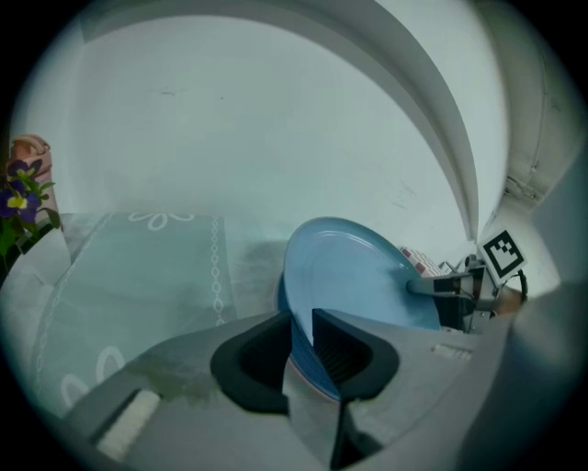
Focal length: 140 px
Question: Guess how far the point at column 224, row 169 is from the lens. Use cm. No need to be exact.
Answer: 36 centimeters

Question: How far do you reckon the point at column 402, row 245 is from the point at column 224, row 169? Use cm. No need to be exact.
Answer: 113 centimeters

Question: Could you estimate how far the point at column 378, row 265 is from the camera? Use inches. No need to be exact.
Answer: 8 inches

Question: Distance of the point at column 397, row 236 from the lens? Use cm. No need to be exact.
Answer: 78 centimeters

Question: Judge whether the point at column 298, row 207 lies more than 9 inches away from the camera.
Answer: yes

